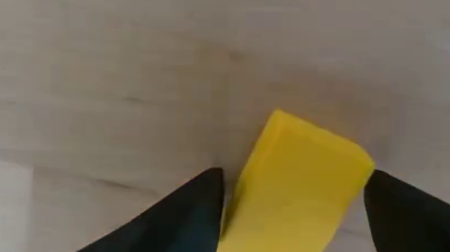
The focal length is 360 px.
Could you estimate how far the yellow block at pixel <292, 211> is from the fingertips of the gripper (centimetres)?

1.4 centimetres

